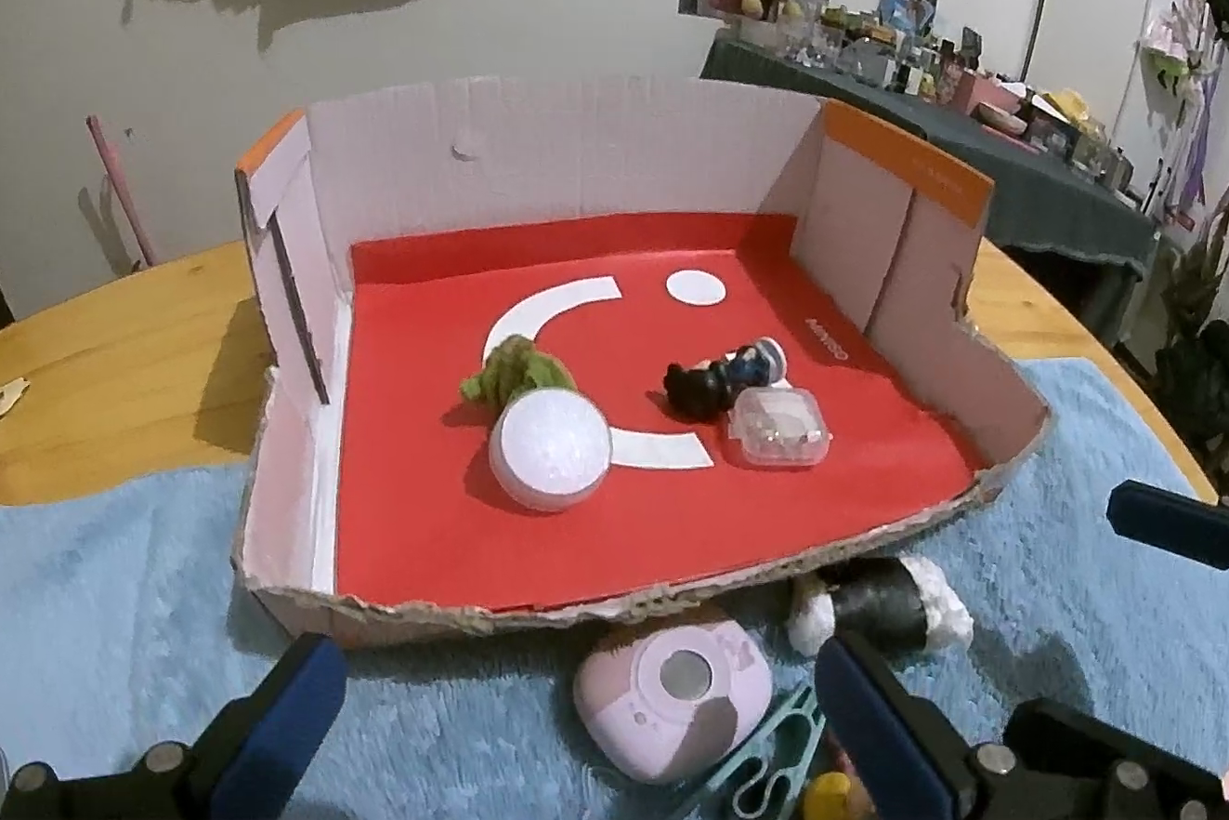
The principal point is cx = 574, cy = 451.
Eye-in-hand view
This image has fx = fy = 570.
Query: in camera coordinates (x right, y up, z backward), what is the position of the black-and-white roll? use meters.
Result: (0.095, -0.041, -0.154)
Query: Tell me the coordinates of the dark figurine in the camera's frame of reference, where the axes are x right, y up, z backward, in meters.
Result: (0.054, 0.034, -0.214)
Query: Write the position of the green plush relative to the camera as x, y, z, in meters, using the axes x right, y up, z backward.
Result: (-0.021, 0.034, -0.202)
Query: In the camera's frame, with x right, y up, z backward, what is the (x, y, z) position of the teal clip in meters?
Result: (0.047, -0.082, -0.131)
